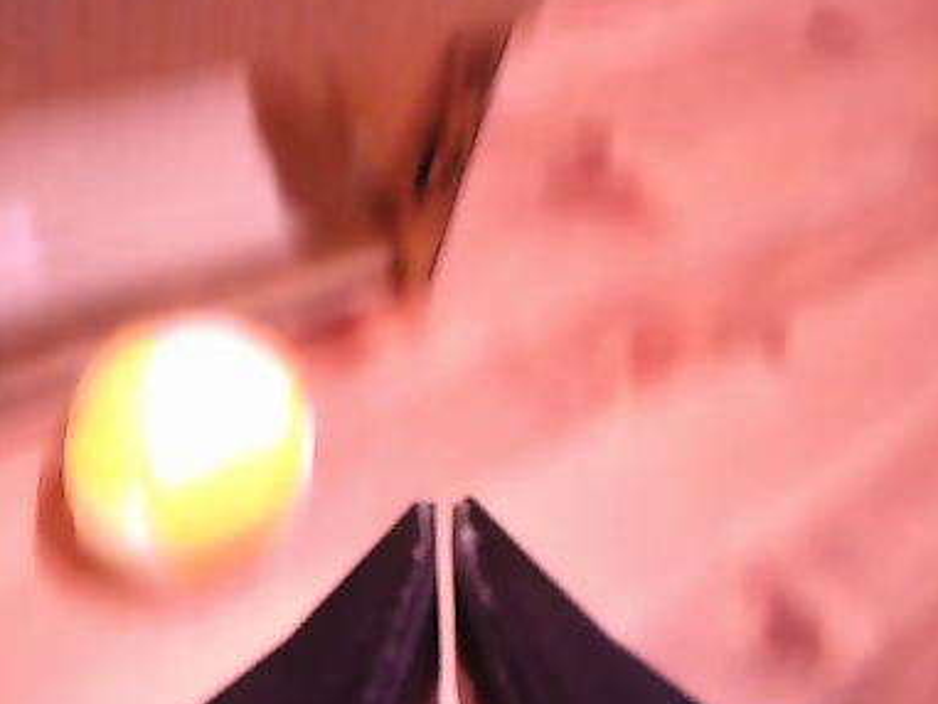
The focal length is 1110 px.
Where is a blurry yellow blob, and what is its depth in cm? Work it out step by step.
Location: (188, 451)
Endpoints: (65, 446), (311, 446)
Size in the image = 311 − 65 = 246 px
Actual size ≈ 5.7 cm
Depth = focal length × actual size / size in the image = 1110 × 5.7 / 246 = 25.7 cm
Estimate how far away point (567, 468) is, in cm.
31.8
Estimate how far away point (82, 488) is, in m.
0.25
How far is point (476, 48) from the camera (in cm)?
28.3
